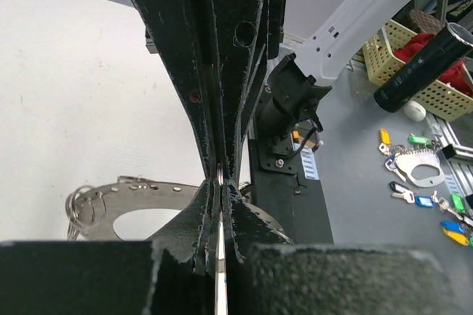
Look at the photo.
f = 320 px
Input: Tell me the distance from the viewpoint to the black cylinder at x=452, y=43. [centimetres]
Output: about 60.4 centimetres
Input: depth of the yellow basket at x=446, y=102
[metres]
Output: about 0.782 metres
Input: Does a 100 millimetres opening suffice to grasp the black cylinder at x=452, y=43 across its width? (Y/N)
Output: Y
